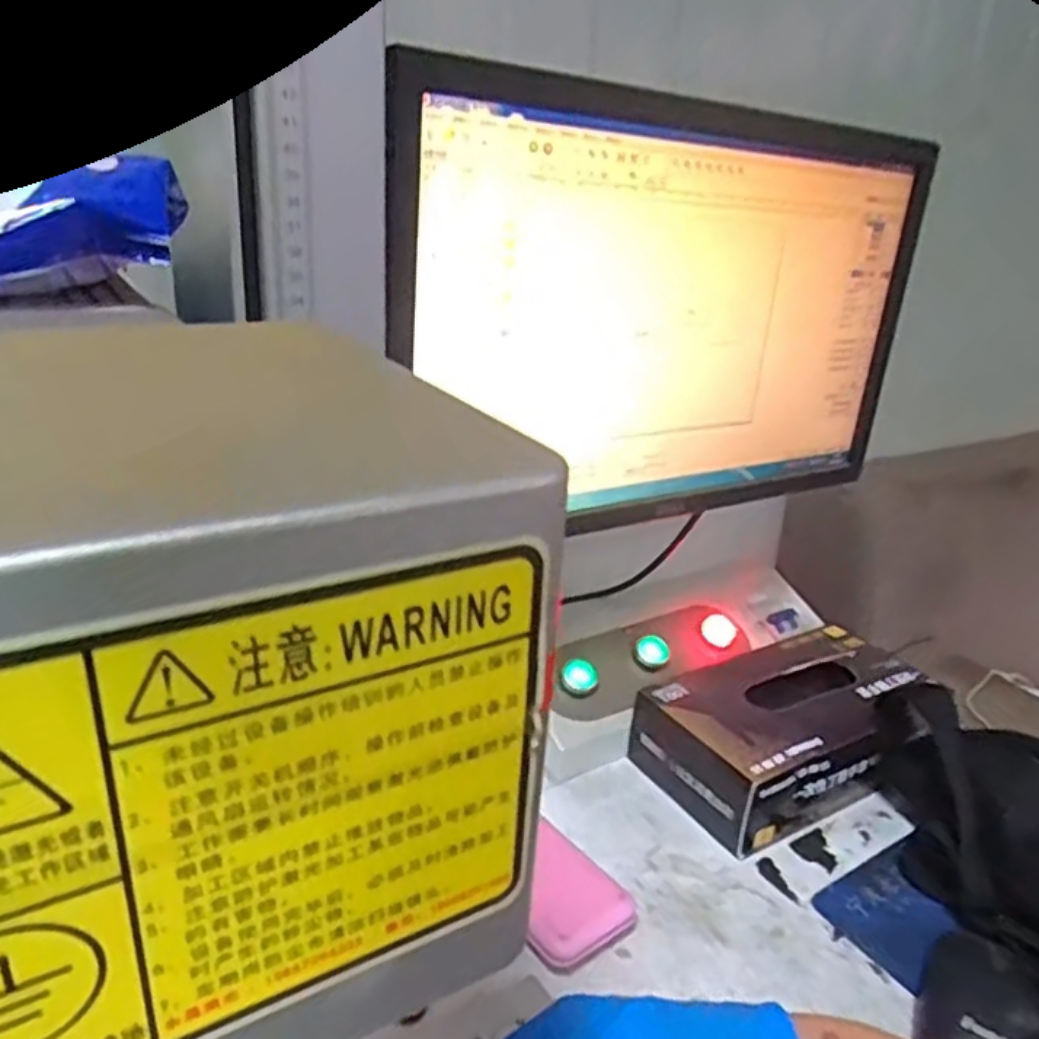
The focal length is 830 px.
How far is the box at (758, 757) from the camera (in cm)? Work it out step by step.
Edge pixels: (648, 778), (924, 676)
Physical size: about 22.8 cm
Apparent size = sqrt((924 - 648)^2 + (778 - 676)^2) = 294 px
Distance from the camera = focal length * physical size / apparent size = 830 * 22.8 / 294 = 64.4 cm
